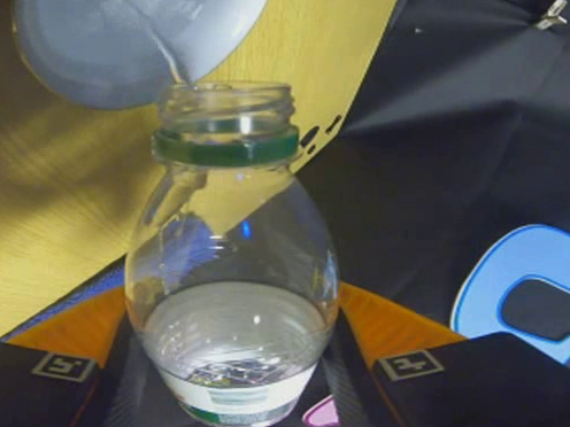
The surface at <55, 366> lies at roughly 2.8 in from the camera.
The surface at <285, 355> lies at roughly 3.9 in from the camera.
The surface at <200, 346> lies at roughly 3.7 in from the camera.
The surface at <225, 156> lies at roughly 3.3 in from the camera.
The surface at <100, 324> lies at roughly 3.9 in from the camera.
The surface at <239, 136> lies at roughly 3.3 in from the camera.
